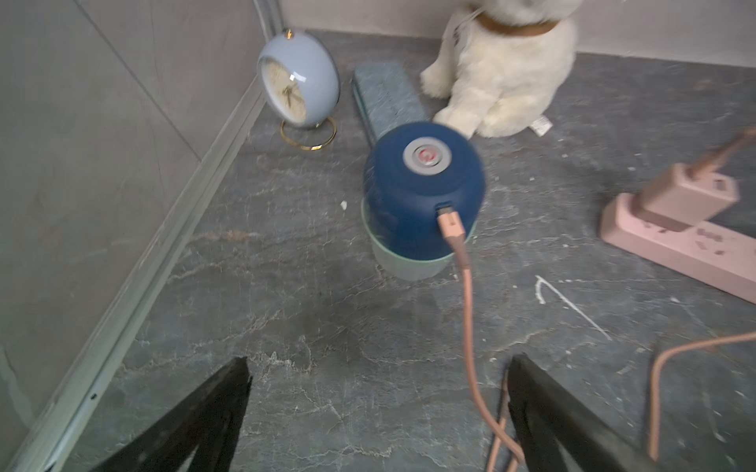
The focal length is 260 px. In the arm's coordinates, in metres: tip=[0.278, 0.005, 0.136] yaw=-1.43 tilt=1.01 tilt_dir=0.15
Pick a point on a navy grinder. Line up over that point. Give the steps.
Navy grinder: at (423, 183)
Where the gripper would land: (378, 386)
Offset right in the image ≈ 0.028 m
Offset up in the image ≈ 0.095 m
Image right, in the arm's axes = (cos(yaw), sin(yaw)) = (cos(-1.43), sin(-1.43)) = (0.140, -0.990)
Image up, in the arm's axes = (-sin(yaw), cos(yaw)) = (0.990, 0.140)
Move = offset right × image right + offset up × image up = 0.028 × (0.140, -0.990) + 0.095 × (0.990, 0.140) = (0.098, -0.014) m
Goal = tip + move = (0.278, 0.005) + (0.098, -0.014) = (0.376, -0.009) m
Length of the move = √(0.098² + (-0.014)²) = 0.099 m
Lined up before the move (within 0.02 m)? 0.099 ≥ 0.02, so no
